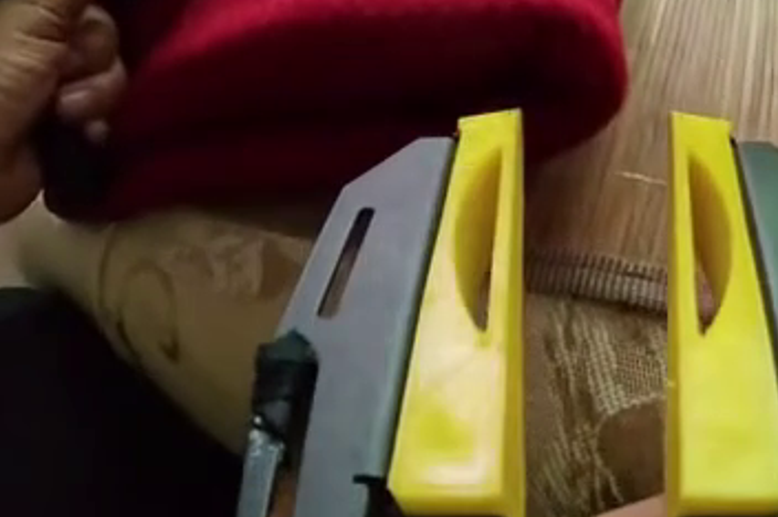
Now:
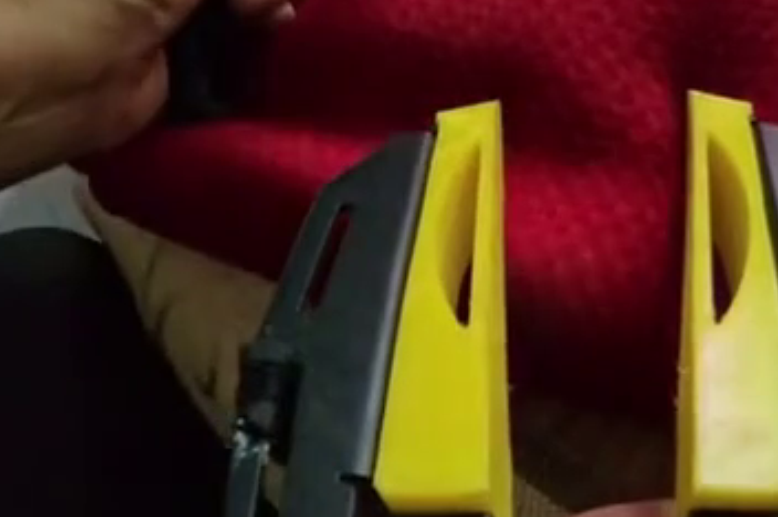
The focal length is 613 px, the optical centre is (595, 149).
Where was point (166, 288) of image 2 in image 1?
[117, 282]
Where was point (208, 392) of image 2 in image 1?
[170, 351]
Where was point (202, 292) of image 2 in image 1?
[148, 267]
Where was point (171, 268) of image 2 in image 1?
[118, 263]
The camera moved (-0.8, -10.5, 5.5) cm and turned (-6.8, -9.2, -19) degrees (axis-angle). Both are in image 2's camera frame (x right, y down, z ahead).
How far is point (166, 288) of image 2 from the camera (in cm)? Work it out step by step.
Match in image 1: (117, 282)
Lens distortion: too large to triangulate
Estimated depth ~ 24.0 cm
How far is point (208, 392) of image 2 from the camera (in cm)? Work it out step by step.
Match in image 1: (170, 351)
Lens distortion: too large to triangulate
Estimated depth ~ 22.6 cm
